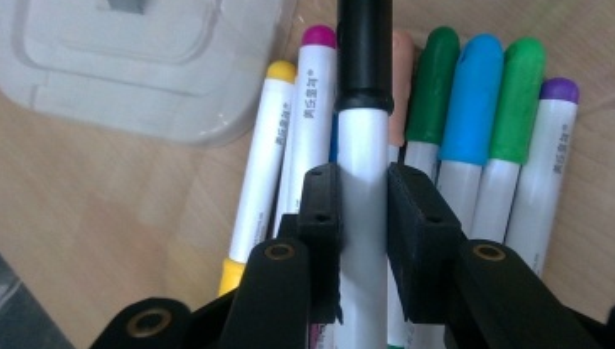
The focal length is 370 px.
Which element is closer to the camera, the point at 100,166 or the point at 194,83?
the point at 194,83

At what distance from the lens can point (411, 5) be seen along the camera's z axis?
16.3 centimetres

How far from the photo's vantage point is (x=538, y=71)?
0.429ft

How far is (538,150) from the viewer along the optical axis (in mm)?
132

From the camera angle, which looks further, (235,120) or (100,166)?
(100,166)

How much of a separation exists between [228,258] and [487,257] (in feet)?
0.40

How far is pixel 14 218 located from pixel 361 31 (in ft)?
0.76

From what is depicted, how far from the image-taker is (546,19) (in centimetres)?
14.8

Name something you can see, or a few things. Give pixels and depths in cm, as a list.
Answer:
- black-capped marker (363, 128): 9.8 cm

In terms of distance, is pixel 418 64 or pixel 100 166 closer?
pixel 418 64

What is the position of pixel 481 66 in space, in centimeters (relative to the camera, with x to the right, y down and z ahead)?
(6.2, -3.8, 12.7)

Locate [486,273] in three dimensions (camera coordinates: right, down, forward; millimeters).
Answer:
(32, 18, 63)

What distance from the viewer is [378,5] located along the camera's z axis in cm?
9.7

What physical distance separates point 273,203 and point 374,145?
0.262 ft

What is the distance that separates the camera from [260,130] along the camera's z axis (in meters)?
0.16

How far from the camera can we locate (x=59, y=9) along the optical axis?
20.7cm

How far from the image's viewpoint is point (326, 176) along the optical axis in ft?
0.32
